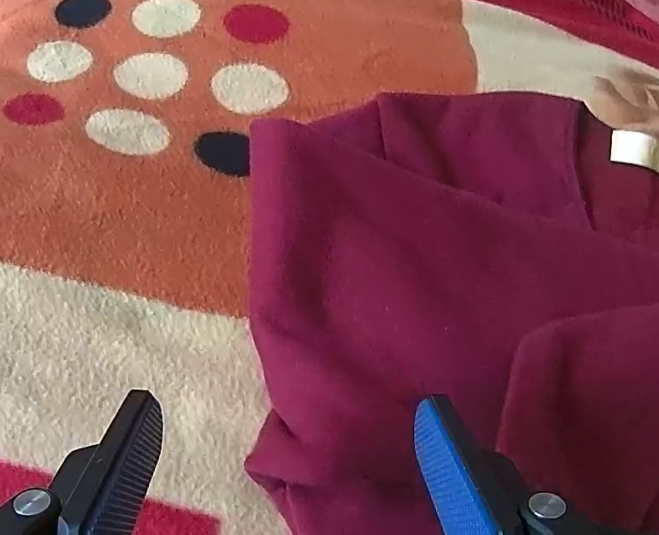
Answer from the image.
farther from camera: pixel 222,160 than pixel 394,495? True or false?
true

Which sits further from the lens, pixel 560,462 or pixel 443,156?
pixel 443,156

Which would the camera see as farther away: pixel 412,145 or pixel 395,411?
pixel 412,145

Could you estimate how far pixel 305,156 is from the camera (inches)?
8.2 inches

What is the true 3D distance from pixel 305,156 to pixel 395,411 (inches)?
4.2 inches

